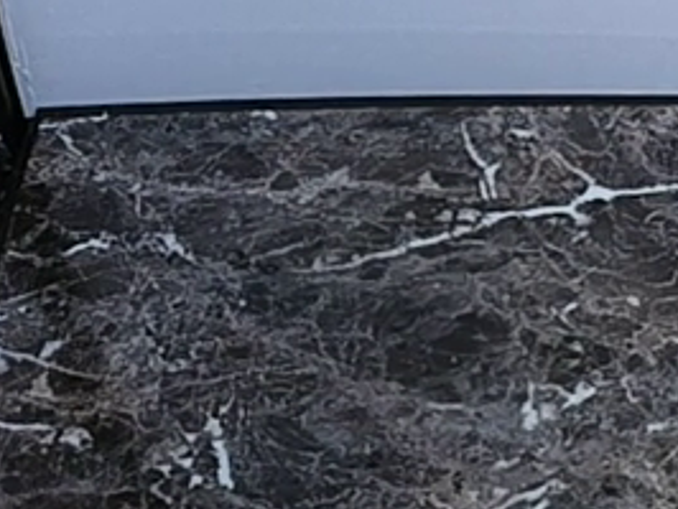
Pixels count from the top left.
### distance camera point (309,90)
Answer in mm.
598 millimeters.

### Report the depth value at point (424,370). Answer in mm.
431 millimeters.

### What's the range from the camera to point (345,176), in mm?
524 millimeters.

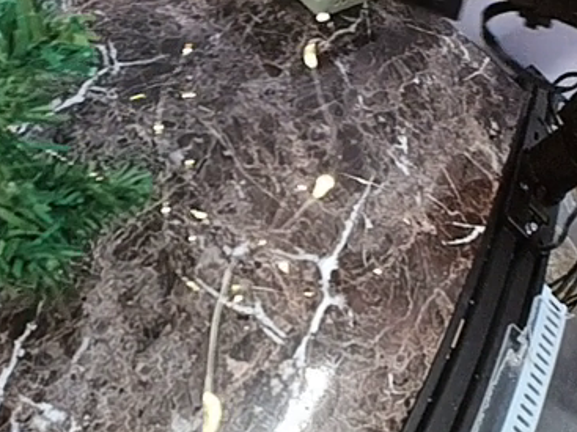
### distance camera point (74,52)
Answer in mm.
137 millimeters.

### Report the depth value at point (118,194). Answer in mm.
173 millimeters.

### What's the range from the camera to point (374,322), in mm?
386 millimeters.

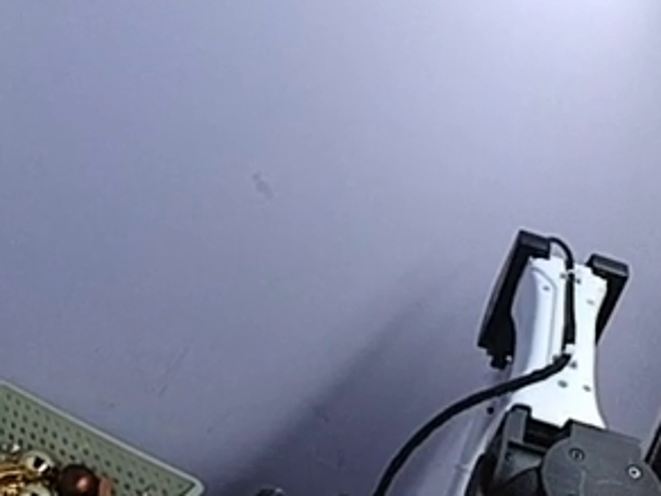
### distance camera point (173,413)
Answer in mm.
853 millimeters.

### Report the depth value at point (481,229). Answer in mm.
787 millimeters.

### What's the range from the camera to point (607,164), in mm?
764 millimeters.

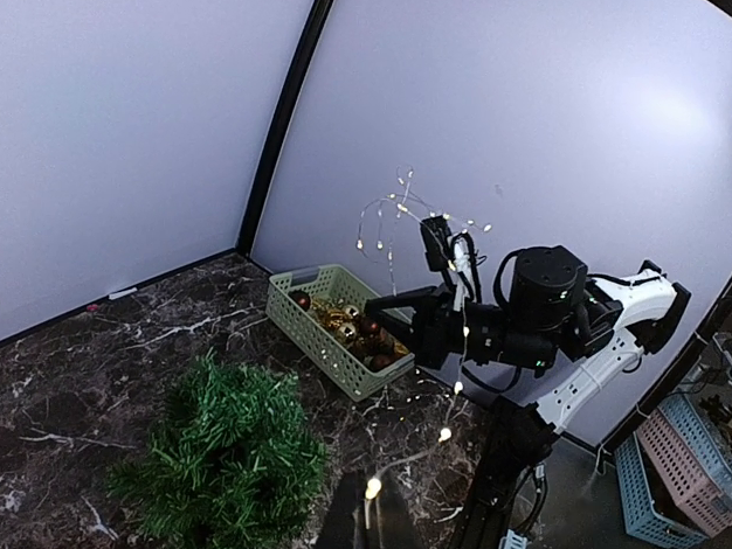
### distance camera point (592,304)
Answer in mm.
376 millimeters.

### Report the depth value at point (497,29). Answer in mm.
629 millimeters.

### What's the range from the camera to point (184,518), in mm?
238 millimeters.

